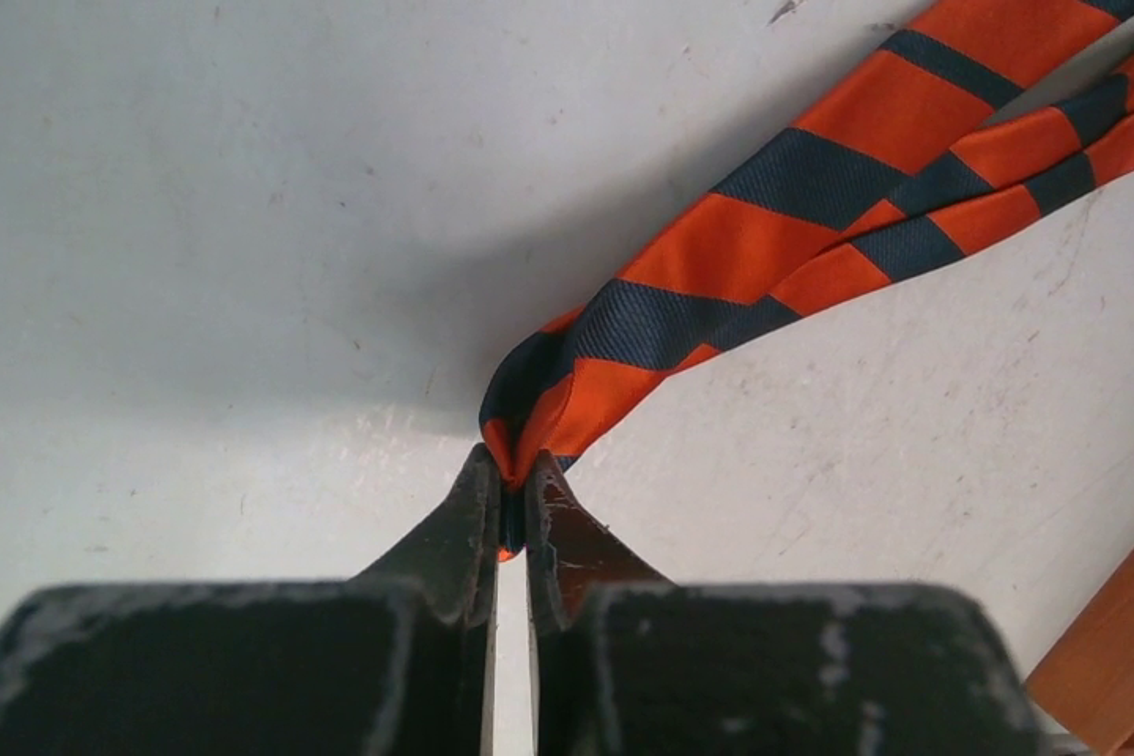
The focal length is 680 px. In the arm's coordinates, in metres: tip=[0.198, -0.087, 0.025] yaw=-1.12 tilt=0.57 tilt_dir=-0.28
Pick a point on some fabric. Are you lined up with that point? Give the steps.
Fabric: at (887, 188)
Where the gripper would land: (483, 415)
Offset right in the picture: about 0.108 m
Offset up in the picture: about 0.049 m
Picture right, in the arm's axes = (cos(yaw), sin(yaw)) = (cos(-1.12), sin(-1.12)) = (0.436, -0.900)
Picture up, in the arm's axes = (-sin(yaw), cos(yaw)) = (0.900, 0.436)
Move = offset right * picture right + offset up * picture up = 0.108 * (0.436, -0.900) + 0.049 * (0.900, 0.436) = (0.091, -0.076) m
New position = tip + move = (0.198, -0.087) + (0.091, -0.076) = (0.289, -0.163) m
Distance to move = sqrt(0.091^2 + (-0.076)^2) = 0.119 m
Lined up (within 0.02 m)? 0.119 >= 0.02, so no
